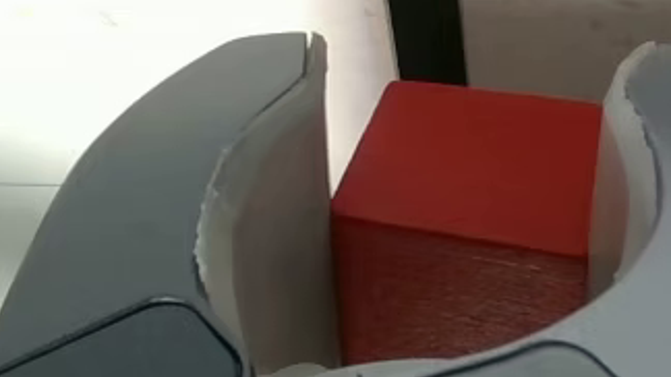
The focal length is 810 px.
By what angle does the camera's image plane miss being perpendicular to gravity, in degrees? 44°
